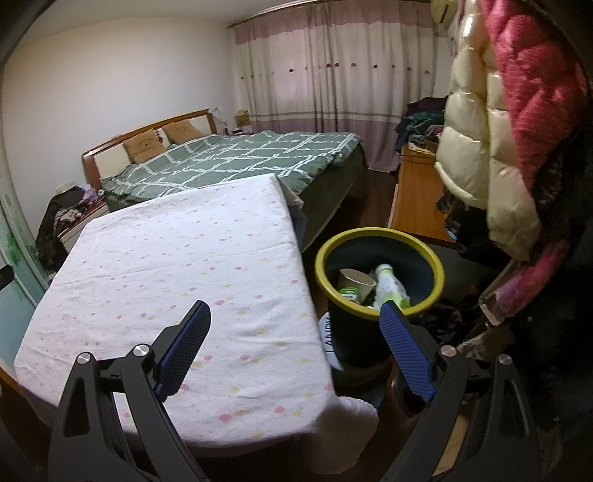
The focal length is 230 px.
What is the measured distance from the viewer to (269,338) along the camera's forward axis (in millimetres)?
230

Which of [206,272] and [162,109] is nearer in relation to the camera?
[206,272]

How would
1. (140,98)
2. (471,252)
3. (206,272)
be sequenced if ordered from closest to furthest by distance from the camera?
(206,272)
(471,252)
(140,98)

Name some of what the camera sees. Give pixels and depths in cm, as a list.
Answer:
- white plastic bottle [390, 286]: 41.5 cm
- paper cup [355, 284]: 45.2 cm

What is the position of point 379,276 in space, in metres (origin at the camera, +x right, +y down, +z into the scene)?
(0.181, 0.073, 0.456)

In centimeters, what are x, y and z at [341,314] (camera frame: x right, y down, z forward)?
(7.9, 11.9, 35.8)

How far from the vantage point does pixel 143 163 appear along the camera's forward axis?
1.86 m

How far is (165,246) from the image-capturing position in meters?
0.40

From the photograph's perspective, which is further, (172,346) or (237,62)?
(237,62)

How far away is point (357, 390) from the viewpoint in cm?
48.4

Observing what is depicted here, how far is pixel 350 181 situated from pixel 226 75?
2.86 meters

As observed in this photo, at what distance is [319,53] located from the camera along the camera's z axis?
2.26 metres

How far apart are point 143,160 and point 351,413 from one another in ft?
8.55

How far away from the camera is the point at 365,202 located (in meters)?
2.20

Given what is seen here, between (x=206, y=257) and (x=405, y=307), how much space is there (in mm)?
361

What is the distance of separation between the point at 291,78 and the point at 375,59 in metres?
1.23

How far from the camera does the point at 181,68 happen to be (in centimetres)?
211.2

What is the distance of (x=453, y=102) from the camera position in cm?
32.3
